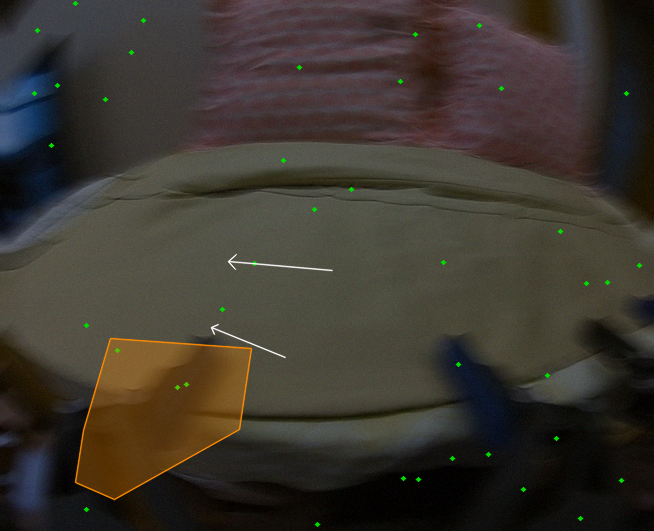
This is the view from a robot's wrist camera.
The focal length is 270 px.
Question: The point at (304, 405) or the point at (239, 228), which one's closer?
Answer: the point at (304, 405)

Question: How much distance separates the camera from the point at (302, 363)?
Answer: 109 mm

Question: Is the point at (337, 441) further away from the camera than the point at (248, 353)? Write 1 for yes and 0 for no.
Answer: 0

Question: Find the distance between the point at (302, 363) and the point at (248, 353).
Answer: 25 mm

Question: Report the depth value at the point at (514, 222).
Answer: 219 mm

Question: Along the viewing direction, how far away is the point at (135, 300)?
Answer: 136 mm

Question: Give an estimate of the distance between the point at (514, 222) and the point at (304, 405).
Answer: 253 mm

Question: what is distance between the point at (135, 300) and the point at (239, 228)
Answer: 96 mm

